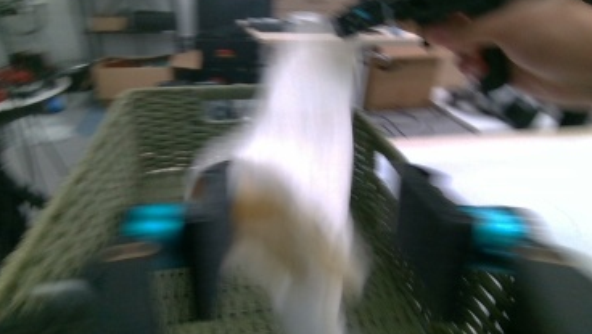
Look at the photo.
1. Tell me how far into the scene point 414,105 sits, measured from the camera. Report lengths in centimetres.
The camera is 262.9 cm from point 414,105.
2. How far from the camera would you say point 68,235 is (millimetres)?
Depth: 219 mm.
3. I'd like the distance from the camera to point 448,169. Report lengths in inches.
20.8 in from the camera.
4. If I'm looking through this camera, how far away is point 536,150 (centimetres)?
60.4 cm from the camera.
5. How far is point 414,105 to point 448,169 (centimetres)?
Straight line: 224.6 cm.
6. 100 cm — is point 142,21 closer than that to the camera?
no
